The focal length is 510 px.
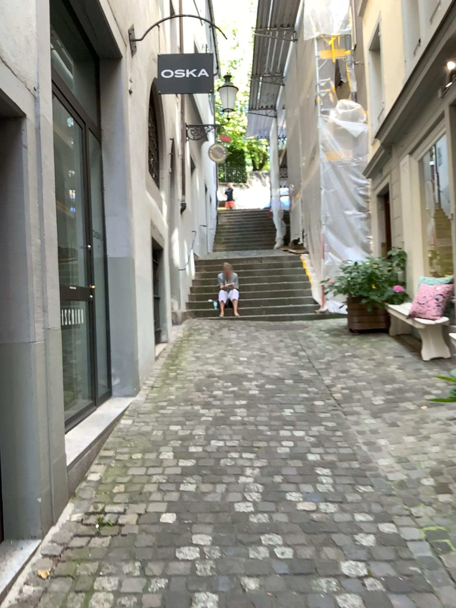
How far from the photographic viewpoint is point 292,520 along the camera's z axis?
246 centimetres

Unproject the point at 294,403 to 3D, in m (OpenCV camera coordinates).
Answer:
(0.55, 0.85, 4.30)

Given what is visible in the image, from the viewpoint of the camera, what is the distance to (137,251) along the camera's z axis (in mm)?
4883

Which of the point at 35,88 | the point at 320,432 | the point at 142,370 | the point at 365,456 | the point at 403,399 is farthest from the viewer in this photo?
the point at 142,370

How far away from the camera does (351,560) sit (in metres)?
2.14

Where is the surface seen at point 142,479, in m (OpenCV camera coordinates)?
(-0.49, 1.01, 2.91)

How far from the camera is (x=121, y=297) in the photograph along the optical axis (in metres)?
4.73

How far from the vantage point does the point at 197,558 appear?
2152 mm

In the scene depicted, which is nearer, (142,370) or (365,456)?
(365,456)

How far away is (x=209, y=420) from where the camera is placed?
3.92 meters

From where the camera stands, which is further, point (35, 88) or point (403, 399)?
point (403, 399)

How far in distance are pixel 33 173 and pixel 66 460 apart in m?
1.48

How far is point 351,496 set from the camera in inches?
106

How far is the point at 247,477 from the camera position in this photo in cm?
292

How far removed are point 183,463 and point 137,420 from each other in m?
0.94

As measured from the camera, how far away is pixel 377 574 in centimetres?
205

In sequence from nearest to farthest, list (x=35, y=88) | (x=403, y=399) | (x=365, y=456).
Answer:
(x=35, y=88)
(x=365, y=456)
(x=403, y=399)

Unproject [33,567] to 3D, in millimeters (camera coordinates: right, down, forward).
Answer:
(-803, 1088, 2098)

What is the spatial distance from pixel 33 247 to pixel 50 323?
0.38 meters

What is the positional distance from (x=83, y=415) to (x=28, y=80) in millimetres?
2317

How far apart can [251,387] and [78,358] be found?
1641mm

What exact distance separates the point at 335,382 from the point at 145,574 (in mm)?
3176
